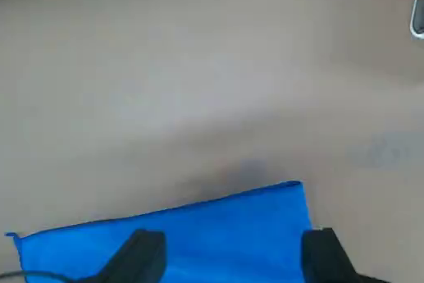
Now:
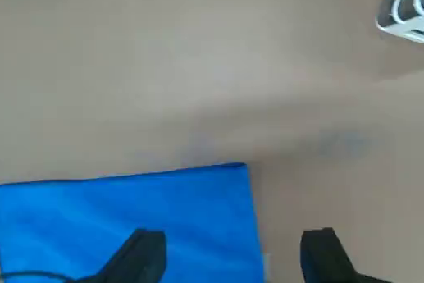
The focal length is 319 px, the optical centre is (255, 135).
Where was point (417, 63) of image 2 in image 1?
out of view
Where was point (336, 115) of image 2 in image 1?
[382, 123]
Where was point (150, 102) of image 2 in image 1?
[197, 127]
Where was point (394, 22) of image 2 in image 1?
out of view
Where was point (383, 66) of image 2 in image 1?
[421, 71]
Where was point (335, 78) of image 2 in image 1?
[378, 87]
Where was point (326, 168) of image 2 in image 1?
[377, 178]
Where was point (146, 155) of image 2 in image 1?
[195, 183]
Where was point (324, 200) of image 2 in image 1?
[378, 211]
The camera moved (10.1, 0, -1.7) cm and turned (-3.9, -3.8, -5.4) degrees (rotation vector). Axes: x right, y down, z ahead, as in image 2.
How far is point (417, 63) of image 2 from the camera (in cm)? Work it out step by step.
Match in image 1: out of view, so can't triangulate
Estimated depth ≈ 47.5 cm
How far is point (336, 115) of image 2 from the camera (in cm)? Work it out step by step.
Match in image 1: (382, 123)
Lens distortion: small
With the camera's turn undone = (382, 123) rotated by (3.9, 3.8, 5.4) degrees = (409, 114)
Shift in x = 409 - 336 = 73 px
Pixels from centre = 409 - 255 = 154 px
Depth = (focal length × move right - pixels from centre × move ahead) / shift = (319 × 10.1 - 154 × (-1.7)) / 73 = (3221.9 - (-261.8)) / 73 = 3483.7 / 73 = 47.7 cm
